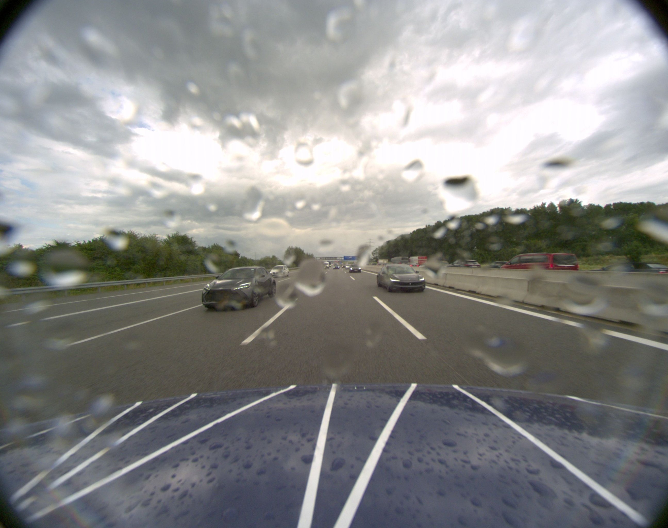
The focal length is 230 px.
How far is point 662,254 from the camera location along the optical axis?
42.8 m

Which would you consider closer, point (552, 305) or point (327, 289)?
point (552, 305)

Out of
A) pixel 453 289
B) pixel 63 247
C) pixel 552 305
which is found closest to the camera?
pixel 552 305

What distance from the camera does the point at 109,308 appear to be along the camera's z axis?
33.0 feet

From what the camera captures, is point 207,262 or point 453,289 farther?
point 207,262

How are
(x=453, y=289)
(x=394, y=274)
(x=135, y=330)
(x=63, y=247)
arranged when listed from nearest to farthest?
1. (x=135, y=330)
2. (x=453, y=289)
3. (x=394, y=274)
4. (x=63, y=247)

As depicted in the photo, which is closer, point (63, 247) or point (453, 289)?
point (453, 289)

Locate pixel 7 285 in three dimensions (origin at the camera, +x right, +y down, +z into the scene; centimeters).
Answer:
(-2857, 167, 2042)

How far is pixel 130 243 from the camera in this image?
33379 millimetres

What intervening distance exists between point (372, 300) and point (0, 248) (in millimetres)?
42327

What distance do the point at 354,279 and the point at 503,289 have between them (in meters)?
14.1

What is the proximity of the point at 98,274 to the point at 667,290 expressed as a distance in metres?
43.2

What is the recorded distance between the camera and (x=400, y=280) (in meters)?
14.4

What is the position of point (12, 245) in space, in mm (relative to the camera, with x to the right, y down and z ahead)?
(-37824, -2470, 27484)

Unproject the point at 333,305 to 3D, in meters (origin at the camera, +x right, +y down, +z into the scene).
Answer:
(-0.09, 1.55, 9.29)

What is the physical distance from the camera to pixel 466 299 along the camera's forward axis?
972 centimetres

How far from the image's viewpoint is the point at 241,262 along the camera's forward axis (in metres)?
68.2

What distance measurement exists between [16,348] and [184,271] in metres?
40.8

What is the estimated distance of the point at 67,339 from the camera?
19.2ft

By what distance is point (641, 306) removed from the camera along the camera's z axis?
5.01 meters

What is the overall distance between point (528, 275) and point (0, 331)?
21.7m

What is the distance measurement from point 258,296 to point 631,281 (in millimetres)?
13937

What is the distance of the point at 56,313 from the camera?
9.43 meters
